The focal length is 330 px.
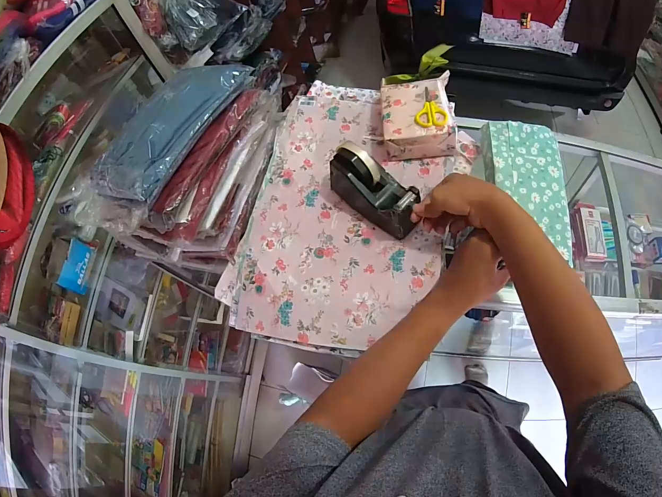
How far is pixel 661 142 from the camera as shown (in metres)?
1.479

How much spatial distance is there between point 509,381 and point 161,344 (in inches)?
58.05

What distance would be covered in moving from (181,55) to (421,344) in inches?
40.44

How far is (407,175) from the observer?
21.43 inches

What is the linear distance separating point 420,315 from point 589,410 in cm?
25.0

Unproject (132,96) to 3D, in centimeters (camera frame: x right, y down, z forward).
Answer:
(-64.1, -46.4, 79.6)

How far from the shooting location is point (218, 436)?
1250 mm

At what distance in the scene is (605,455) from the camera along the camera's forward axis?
0.158 m

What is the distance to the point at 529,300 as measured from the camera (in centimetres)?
31.2

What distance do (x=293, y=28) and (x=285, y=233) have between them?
1.633m

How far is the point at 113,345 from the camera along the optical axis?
76.7 cm

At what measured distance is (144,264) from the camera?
2.976 feet

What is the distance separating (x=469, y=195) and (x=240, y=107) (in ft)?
1.366

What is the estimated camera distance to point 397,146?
52.7 cm

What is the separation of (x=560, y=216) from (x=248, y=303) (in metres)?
0.509

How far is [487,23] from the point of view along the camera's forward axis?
3.487 ft

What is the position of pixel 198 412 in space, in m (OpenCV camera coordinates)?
(-0.678, 0.790, 1.351)

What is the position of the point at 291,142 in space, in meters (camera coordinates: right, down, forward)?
(-0.082, -0.208, 0.615)
